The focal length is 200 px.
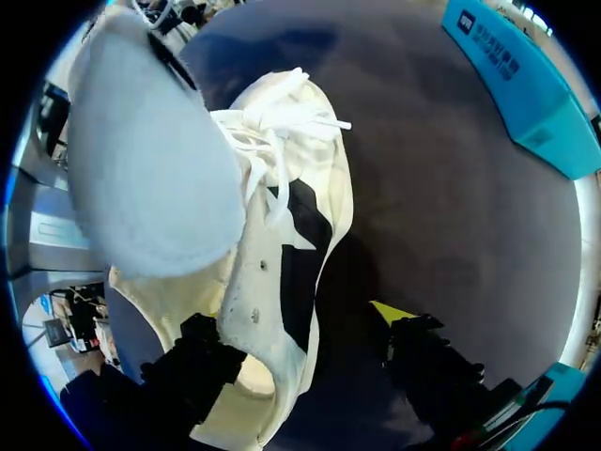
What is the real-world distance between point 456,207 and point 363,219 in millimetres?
94

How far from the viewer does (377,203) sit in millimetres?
158

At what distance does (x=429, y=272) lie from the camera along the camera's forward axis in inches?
5.74

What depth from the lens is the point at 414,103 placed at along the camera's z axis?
165 millimetres

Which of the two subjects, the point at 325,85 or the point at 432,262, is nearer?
the point at 432,262

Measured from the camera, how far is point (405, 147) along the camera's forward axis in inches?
6.32

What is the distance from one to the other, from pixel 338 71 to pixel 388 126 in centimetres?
10.0

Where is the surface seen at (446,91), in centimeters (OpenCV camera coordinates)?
(17.2, -18.0, 16.3)

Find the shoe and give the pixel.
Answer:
(282, 206)

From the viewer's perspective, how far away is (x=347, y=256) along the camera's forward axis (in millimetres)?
156

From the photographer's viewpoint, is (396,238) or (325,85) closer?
(396,238)

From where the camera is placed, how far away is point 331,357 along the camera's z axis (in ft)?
0.479

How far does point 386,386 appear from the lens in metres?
0.135

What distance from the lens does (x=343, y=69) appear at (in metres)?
0.180

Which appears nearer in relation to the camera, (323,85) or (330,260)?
(330,260)

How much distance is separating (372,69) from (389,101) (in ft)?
0.198

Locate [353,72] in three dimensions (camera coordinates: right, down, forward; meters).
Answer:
(0.048, -0.190, 0.178)

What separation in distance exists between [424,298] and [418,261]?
0.033m
